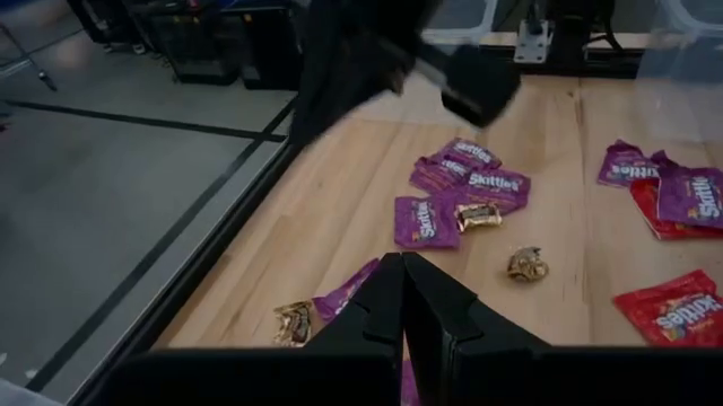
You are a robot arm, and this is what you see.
Tell me which is farther from the gripper's fingertips, the red packet at 673,310 or the purple candy packet at 330,303. Format: JSON
Answer: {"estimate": "red packet"}
Are the parallel jaws to the left of the topmost purple packet at 463,151? Format: JSON
Answer: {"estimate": true}
compared to the topmost purple packet at 463,151, is the red packet at 673,310 farther from or closer to the camera? Format: JSON
Answer: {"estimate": "closer"}
The topmost purple packet at 463,151 stays where it is. Does the red packet at 673,310 need to move up or down in the image to get there? Format: JSON
Answer: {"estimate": "up"}
